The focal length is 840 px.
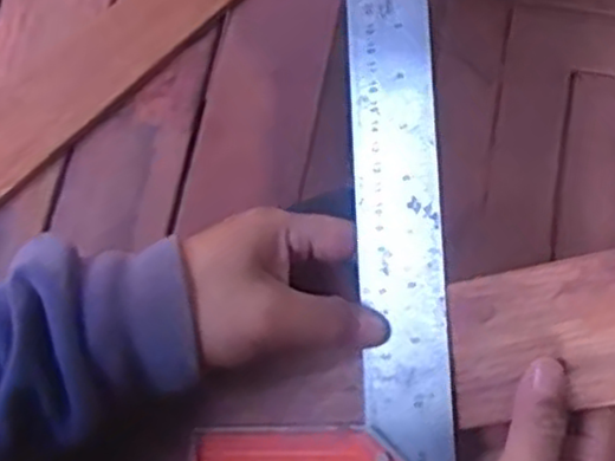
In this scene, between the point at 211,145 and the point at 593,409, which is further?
the point at 211,145

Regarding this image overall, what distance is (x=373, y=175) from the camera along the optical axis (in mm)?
403

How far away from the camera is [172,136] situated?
2.188 feet

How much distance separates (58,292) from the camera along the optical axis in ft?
1.172

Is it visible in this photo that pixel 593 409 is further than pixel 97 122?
No

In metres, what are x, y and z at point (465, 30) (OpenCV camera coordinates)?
(0.216, -0.273, 1.122)

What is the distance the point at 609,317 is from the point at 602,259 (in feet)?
0.084

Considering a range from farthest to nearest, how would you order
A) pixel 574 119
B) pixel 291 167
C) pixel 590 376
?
1. pixel 574 119
2. pixel 291 167
3. pixel 590 376

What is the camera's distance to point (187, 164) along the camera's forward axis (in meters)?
0.665

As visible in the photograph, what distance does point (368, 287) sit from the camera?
0.398 m

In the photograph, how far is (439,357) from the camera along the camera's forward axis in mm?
388

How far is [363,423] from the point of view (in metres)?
0.397

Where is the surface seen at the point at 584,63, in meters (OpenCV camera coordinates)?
(0.379, -0.228, 1.117)

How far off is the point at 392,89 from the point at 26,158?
0.360m

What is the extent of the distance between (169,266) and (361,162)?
10.6 cm

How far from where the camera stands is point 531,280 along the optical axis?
1.231ft

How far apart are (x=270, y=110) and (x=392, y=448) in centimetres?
34.4

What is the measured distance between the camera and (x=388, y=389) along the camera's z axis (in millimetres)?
393

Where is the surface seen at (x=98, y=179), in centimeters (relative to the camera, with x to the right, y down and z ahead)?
(-16.1, -4.1, 66.0)

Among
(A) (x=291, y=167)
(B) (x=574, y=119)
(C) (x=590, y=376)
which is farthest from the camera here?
(B) (x=574, y=119)

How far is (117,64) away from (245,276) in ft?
1.170

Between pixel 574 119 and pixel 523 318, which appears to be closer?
pixel 523 318

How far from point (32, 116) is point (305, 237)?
13.85 inches
